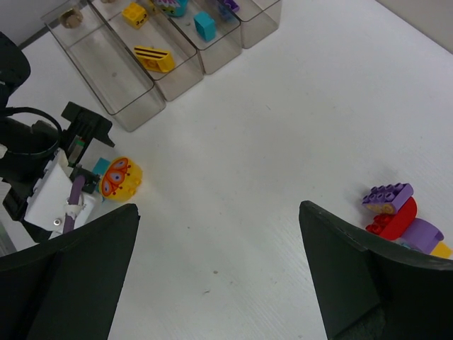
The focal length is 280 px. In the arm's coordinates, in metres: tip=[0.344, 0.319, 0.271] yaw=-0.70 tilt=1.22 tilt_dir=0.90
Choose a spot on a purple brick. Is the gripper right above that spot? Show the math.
Purple brick: at (422, 236)
Spot straight below the gripper: (238, 247)
Error right in the picture ≈ 0.206 m
Error up in the picture ≈ 0.002 m
Picture right, in the arm's axes = (cos(yaw), sin(yaw)) = (cos(-0.70), sin(-0.70)) = (0.765, -0.644)
Picture up, in the arm's axes = (-sin(yaw), cos(yaw)) = (0.644, 0.765)
Move = error right × picture right + error up × picture up = 0.206 × (0.765, -0.644) + 0.002 × (0.644, 0.765) = (0.159, -0.131) m
Goal = tip + move = (0.344, 0.319) + (0.159, -0.131) = (0.503, 0.188) m
Distance to move = √(0.159² + (-0.131)²) = 0.206 m
Lined up (within 0.02 m)? 0.206 ≥ 0.02, so no
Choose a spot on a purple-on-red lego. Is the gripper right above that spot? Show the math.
Purple-on-red lego: at (384, 200)
Spot straight below the gripper: (238, 247)
Error right in the picture ≈ 0.174 m
Error up in the picture ≈ 0.045 m
Picture right, in the arm's axes = (cos(yaw), sin(yaw)) = (cos(-0.70), sin(-0.70)) = (0.765, -0.644)
Picture up, in the arm's axes = (-sin(yaw), cos(yaw)) = (0.644, 0.765)
Move = error right × picture right + error up × picture up = 0.174 × (0.765, -0.644) + 0.045 × (0.644, 0.765) = (0.162, -0.078) m
Goal = tip + move = (0.344, 0.319) + (0.162, -0.078) = (0.506, 0.241) m
Distance to move = √(0.162² + (-0.078)²) = 0.180 m
Lined up (within 0.02 m)? 0.180 ≥ 0.02, so no
